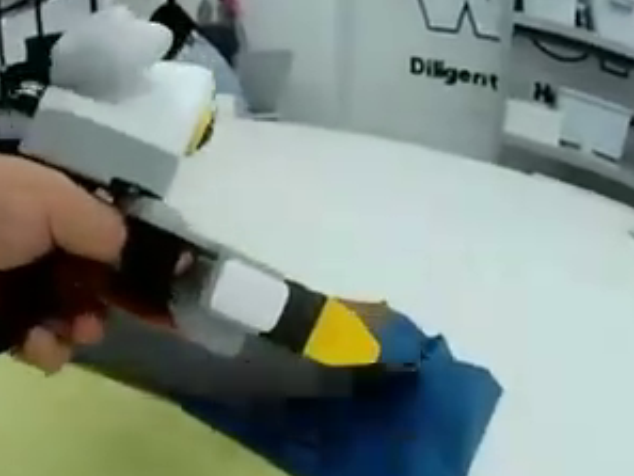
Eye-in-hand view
Give the depth of the point at column 180, row 28 relative to the camera. Use meters. Leave out the unit. 2.05
Give the depth of the point at column 231, row 184 relative to the camera. Use meters. Leave out the unit. 0.67
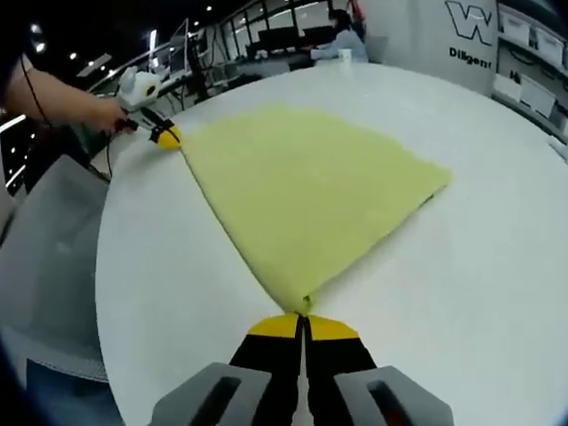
Give the depth of the point at column 138, row 223 relative to the camera. Use meters. Leave out the unit. 0.22
Give the depth of the point at column 132, row 213 relative to the camera. Use meters. Leave out the unit. 0.24
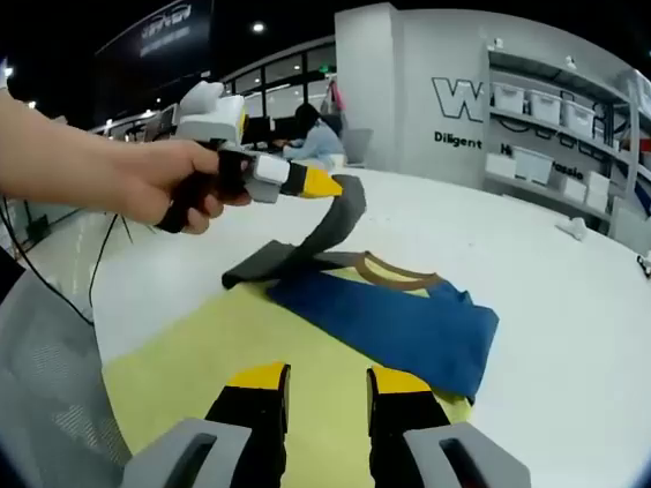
Give the depth of the point at column 206, row 189 relative to the camera. Use meters. Leave out the unit. 0.21
Give the depth of the point at column 451, row 240 relative to the camera. Use meters. Leave out the unit. 0.47
